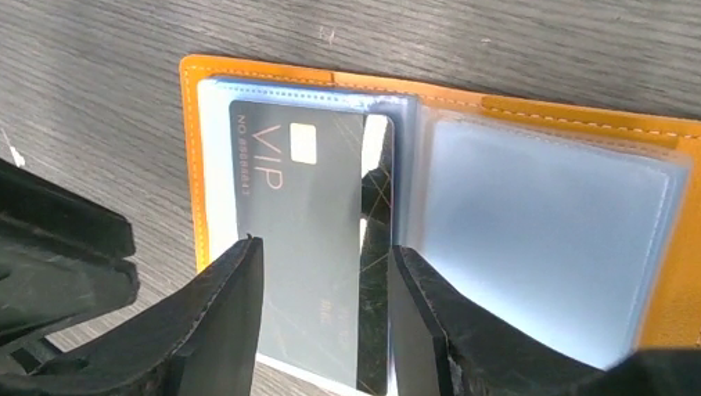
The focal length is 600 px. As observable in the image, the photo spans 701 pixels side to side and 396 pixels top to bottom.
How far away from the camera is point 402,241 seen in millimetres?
163

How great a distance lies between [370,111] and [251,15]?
5.2cm

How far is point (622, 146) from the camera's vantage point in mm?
133

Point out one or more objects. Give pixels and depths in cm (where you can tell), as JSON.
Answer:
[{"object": "clear sleeve", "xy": [536, 233]}, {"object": "VIP card", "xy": [302, 233], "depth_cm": 17.6}]

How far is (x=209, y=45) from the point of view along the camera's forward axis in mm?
189

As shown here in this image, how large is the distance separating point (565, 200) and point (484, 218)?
0.79 inches

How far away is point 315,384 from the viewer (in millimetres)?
192

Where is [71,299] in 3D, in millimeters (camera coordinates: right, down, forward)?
(-78, 28, 165)

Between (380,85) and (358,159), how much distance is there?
0.021m

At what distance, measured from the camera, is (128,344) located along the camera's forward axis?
0.274 feet

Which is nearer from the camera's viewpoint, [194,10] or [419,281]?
[419,281]

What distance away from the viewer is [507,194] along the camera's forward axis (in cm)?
14.6

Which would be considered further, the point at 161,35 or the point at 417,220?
the point at 161,35

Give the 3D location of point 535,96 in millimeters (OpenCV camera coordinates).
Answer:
(43, -24, 141)

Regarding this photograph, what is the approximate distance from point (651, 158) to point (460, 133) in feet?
0.140

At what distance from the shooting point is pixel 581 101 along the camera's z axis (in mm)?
136

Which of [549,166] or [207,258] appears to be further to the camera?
[207,258]

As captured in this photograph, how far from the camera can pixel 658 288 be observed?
0.445 ft
